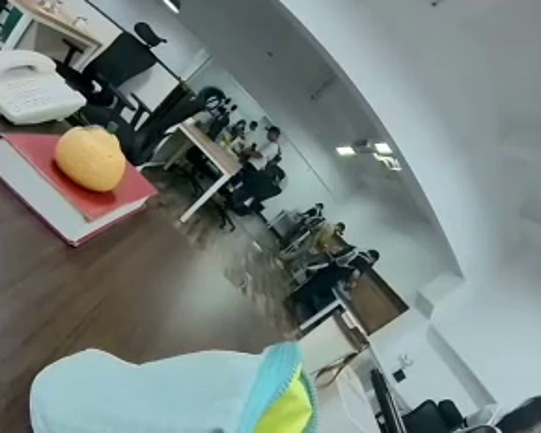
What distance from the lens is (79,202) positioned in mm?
309

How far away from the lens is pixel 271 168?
157.18 inches

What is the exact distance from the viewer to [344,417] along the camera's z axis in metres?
0.434

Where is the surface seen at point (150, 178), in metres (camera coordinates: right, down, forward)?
(-1.315, -0.474, 3.055)

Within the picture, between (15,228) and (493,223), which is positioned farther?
(493,223)

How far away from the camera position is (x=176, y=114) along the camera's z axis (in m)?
1.986

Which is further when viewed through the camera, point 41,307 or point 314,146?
point 314,146

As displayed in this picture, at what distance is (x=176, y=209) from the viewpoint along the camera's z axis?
3011 millimetres

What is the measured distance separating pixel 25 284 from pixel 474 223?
3.737 m

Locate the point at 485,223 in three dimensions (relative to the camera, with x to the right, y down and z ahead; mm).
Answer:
(2477, -75, 2948)

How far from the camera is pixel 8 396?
12.2 centimetres

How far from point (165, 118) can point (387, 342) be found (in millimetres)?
3345

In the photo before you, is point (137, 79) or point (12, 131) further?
point (137, 79)

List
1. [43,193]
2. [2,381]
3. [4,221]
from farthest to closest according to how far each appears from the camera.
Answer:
[43,193] → [4,221] → [2,381]

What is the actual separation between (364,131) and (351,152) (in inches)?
20.25

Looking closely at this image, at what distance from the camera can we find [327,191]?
6154mm

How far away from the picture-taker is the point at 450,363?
244.7 cm

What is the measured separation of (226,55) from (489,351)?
632.0cm

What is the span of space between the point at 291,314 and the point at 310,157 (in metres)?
3.527

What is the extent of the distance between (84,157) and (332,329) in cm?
48.6

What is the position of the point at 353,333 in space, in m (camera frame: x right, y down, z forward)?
(0.157, 0.204, 0.473)

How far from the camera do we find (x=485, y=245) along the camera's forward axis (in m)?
2.997

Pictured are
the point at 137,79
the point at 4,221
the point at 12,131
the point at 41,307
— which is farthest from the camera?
the point at 137,79
